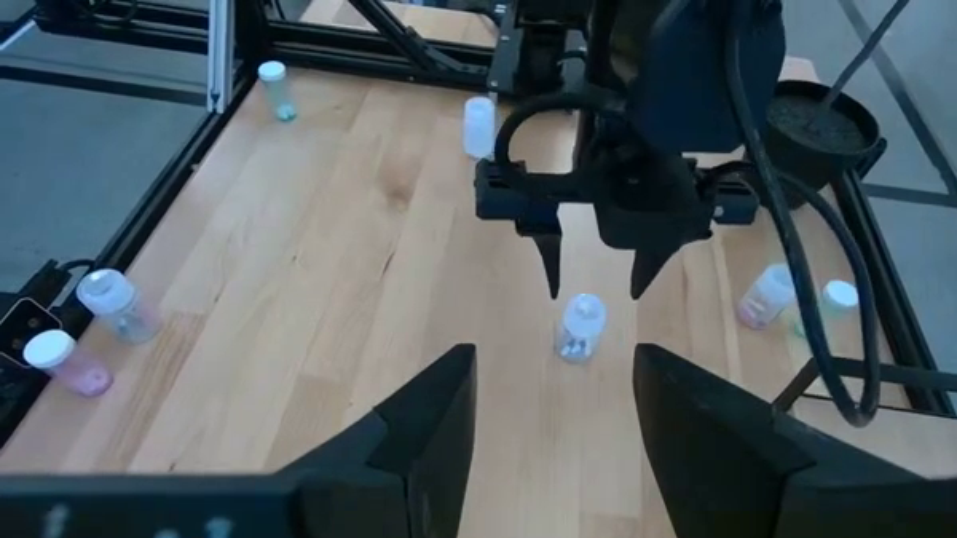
Input: The small bottle at x=55, y=353: how far in front of the fingers, along the direction the hand points?
Output: 8.5 inches ahead.
Input: How far left or right should I steer the arm to line up with the small bottle at x=55, y=353?
Output: 12.8 inches left.
